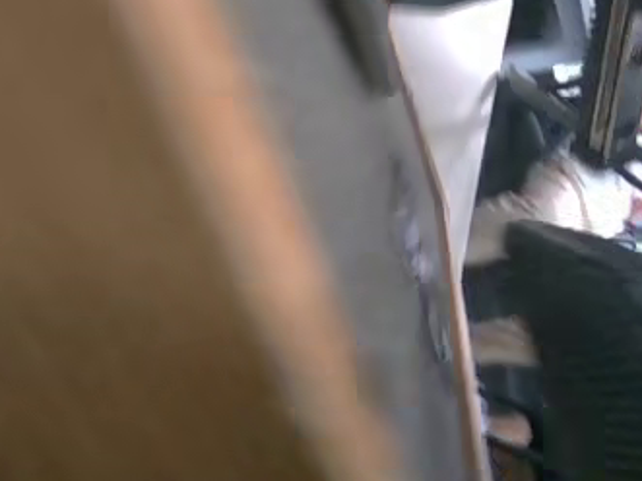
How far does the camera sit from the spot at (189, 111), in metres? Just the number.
0.069
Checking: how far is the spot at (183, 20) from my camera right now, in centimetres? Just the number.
6.8
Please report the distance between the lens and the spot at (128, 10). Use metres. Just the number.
0.066
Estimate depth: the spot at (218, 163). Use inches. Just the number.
2.8
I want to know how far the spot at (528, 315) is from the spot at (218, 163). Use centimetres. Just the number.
4.2
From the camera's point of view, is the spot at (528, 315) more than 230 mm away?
no
